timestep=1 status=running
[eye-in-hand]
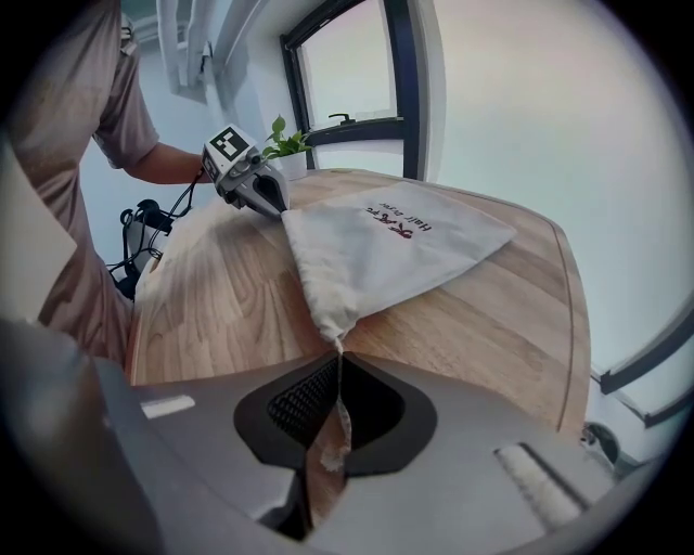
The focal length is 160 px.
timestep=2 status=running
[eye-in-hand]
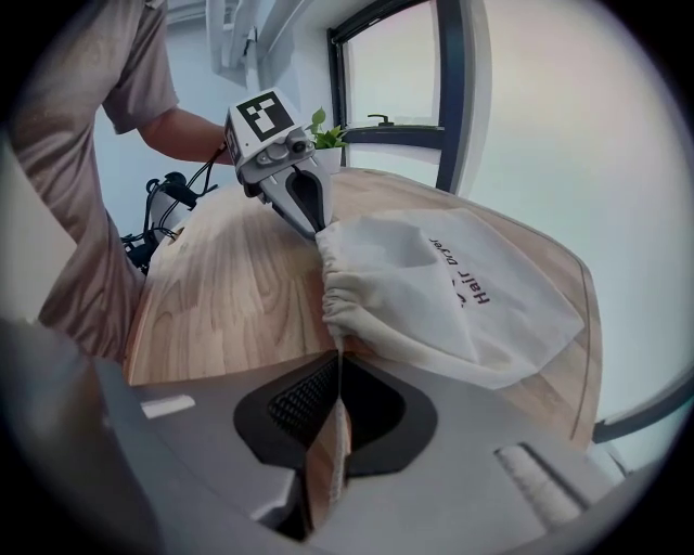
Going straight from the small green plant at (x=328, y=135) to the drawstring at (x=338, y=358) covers 65 cm.
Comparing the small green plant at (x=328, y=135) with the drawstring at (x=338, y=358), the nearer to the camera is the drawstring.
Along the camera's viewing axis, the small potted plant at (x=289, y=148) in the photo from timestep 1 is 49 cm out.
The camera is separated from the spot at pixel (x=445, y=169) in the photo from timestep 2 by 59 cm.
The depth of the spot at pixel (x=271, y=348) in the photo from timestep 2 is 12 cm.
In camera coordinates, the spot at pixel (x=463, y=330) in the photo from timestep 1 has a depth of 11 cm.
